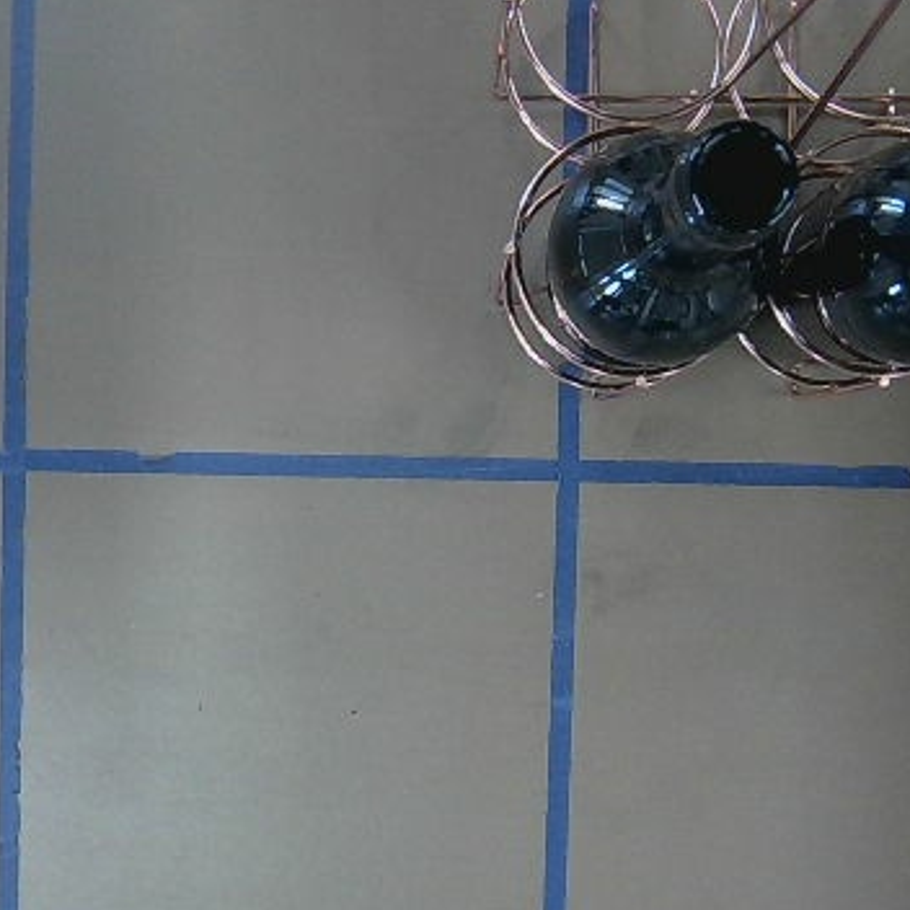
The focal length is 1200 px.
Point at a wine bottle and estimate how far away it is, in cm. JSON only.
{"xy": [668, 215], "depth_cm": 30.1}
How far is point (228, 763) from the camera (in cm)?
53.4
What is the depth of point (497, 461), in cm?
53.0
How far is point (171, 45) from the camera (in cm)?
52.3
